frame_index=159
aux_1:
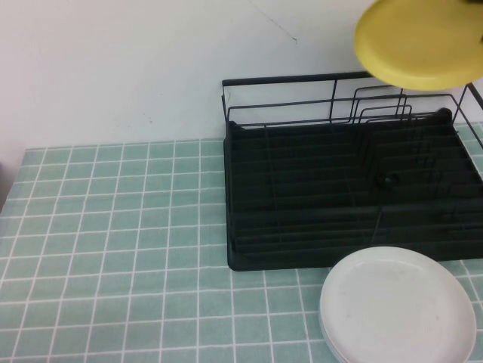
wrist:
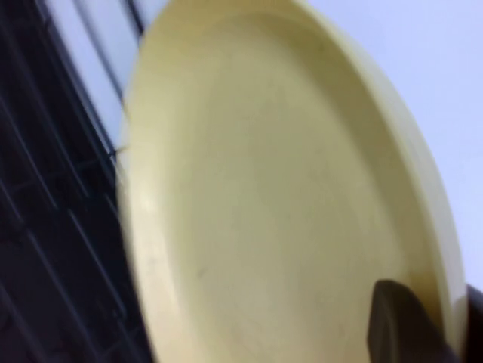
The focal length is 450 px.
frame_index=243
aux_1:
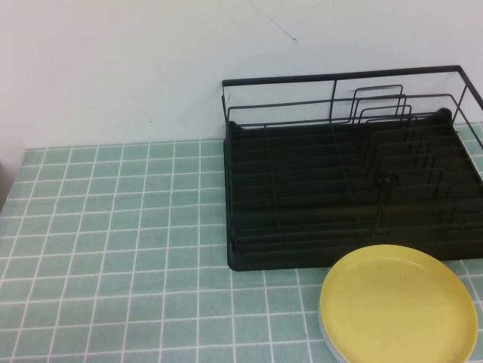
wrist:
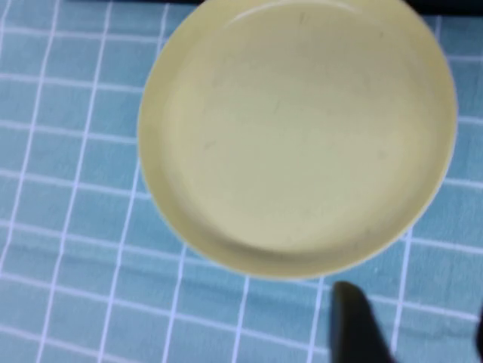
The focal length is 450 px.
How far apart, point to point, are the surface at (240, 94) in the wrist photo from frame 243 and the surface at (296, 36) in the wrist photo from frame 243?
2.3 inches.
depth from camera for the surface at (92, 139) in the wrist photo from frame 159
18.7 inches.
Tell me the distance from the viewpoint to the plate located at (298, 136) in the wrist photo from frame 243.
13.1 inches.
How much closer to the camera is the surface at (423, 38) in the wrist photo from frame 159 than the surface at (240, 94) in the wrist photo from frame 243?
4.3 inches.
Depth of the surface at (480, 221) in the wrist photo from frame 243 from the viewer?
12.2 inches.
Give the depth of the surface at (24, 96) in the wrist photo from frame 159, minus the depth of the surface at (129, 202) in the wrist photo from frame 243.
2.3 inches.
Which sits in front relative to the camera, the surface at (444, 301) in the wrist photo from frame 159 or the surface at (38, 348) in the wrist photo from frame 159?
The surface at (444, 301) in the wrist photo from frame 159.
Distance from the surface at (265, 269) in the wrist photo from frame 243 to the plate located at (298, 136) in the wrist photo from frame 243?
3.9 inches.
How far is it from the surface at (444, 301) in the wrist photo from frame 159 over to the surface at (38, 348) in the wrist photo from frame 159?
14.5 inches.
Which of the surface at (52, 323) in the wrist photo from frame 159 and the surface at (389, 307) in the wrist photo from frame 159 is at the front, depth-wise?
The surface at (389, 307) in the wrist photo from frame 159.
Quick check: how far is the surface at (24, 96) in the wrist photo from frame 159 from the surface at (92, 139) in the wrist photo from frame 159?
2.9 inches.
